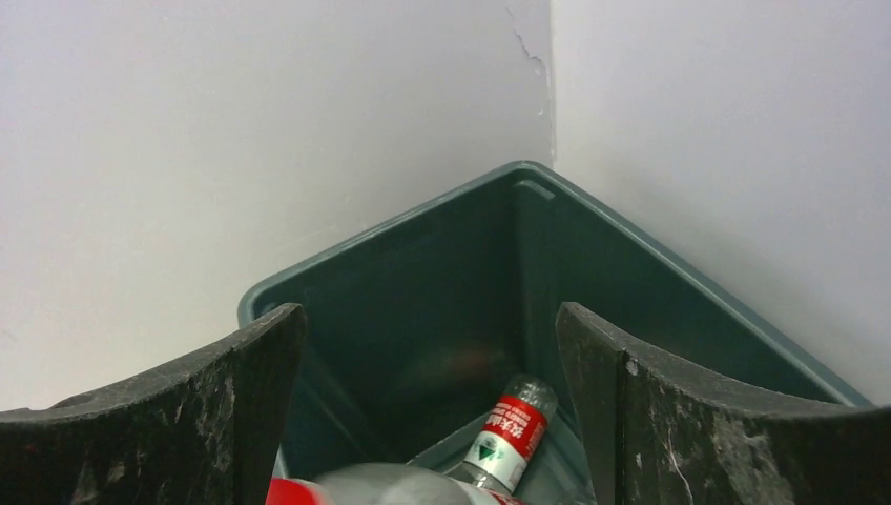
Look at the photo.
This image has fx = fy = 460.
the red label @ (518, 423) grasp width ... 0.056 m.
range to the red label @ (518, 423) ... 0.475 m.
